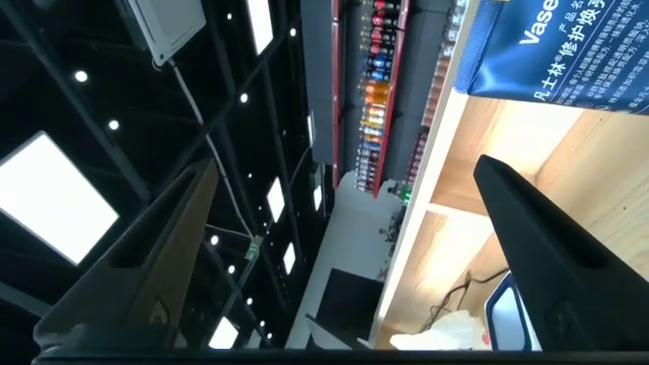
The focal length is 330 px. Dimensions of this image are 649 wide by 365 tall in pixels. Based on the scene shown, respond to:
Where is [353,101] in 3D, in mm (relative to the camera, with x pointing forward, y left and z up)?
(2369, -203, 586)

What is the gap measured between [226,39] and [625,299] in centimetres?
399.5

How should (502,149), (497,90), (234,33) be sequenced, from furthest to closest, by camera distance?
(234,33) → (502,149) → (497,90)

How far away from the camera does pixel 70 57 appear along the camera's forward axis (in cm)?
246.1

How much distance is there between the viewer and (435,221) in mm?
700

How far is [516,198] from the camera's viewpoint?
0.095 meters

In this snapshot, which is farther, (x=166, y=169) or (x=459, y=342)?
(x=166, y=169)

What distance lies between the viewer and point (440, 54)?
6.262 feet

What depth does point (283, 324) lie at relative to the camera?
17.144 ft

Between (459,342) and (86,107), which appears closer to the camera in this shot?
(459,342)

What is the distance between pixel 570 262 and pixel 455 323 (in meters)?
0.572

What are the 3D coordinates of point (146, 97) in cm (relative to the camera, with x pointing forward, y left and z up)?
(300.2, 161.9, 78.8)

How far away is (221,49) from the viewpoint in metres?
3.424

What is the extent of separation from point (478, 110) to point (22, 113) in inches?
117.32

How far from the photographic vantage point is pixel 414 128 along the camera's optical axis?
2.378 meters

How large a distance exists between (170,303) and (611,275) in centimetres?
10.0

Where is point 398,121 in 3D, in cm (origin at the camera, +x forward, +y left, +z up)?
(237.0, -52.1, 44.9)

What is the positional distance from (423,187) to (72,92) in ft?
9.547

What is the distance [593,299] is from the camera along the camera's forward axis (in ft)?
0.218

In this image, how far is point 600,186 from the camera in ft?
1.130

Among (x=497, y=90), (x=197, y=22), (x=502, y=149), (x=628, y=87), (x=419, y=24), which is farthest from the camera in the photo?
(x=197, y=22)

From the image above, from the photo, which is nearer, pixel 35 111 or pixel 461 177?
pixel 461 177

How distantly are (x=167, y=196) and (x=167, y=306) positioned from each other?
3.0 cm
